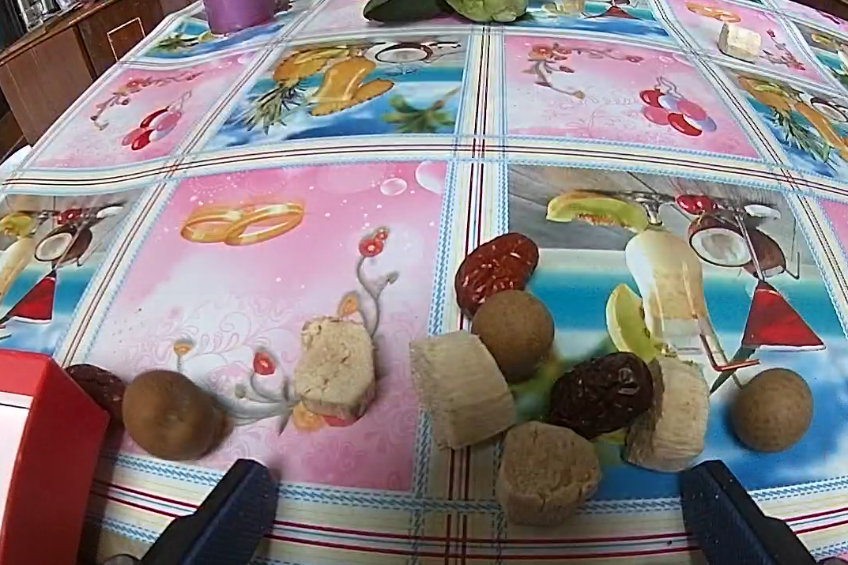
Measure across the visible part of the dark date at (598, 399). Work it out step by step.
Real size ≈ 1.8 cm
Edges: (584, 360), (610, 433)
Apparent size = √((610 - 584)² + (433 - 360)²) = 77 px
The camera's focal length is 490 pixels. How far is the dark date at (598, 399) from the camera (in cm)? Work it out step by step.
Depth = focal length · real size / apparent size = 490 · 1.8 / 77 = 11.5 cm
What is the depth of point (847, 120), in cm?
24.1
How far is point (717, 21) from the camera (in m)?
0.317
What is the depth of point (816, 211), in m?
0.174
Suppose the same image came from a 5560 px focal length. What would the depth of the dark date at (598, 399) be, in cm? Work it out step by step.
Depth = focal length · real size / apparent size = 5560 · 1.8 / 77 = 130.0 cm
